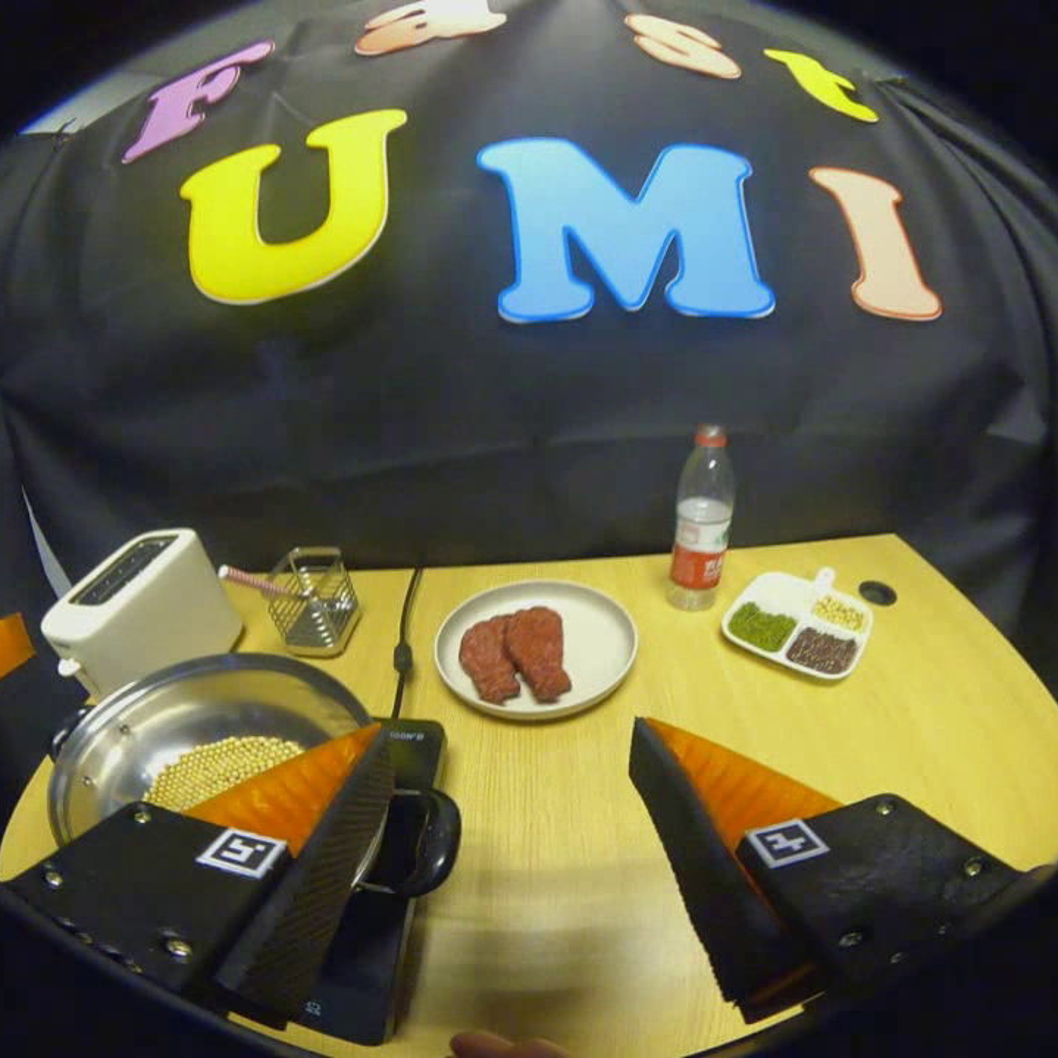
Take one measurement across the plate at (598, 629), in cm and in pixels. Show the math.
Real size ≈ 20.5 cm
Opposite edges: (434, 650), (635, 650)
Size in the image = 635 - 434 = 201 px
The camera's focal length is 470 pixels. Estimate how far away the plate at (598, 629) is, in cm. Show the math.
Depth = focal length × real size / size in the image = 470 × 20.5 / 201 = 47.9 cm
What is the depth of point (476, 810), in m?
0.317
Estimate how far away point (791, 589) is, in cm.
47.9
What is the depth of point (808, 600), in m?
0.455
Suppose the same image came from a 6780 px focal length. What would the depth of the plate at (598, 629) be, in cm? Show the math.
Depth = focal length × real size / size in the image = 6780 × 20.5 / 201 = 691.5 cm
